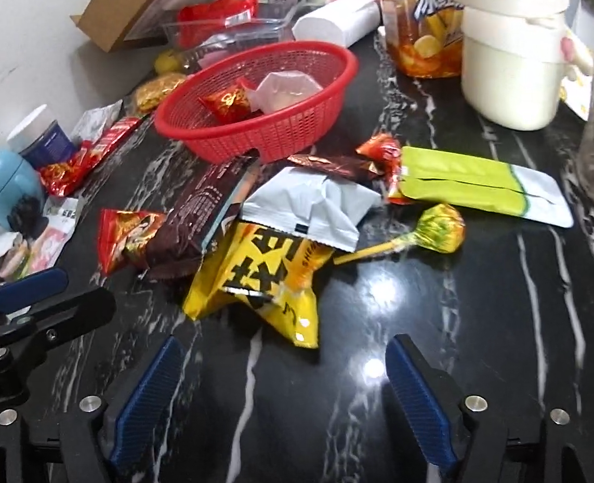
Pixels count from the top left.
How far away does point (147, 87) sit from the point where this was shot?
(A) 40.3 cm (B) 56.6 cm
(A)

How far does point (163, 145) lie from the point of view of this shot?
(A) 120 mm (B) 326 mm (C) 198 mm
(B)

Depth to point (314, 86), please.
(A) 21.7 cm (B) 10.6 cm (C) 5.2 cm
(A)

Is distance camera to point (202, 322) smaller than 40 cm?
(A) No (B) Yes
(B)

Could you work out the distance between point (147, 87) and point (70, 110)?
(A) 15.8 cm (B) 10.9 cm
(A)

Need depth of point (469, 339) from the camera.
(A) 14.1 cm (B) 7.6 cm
(A)

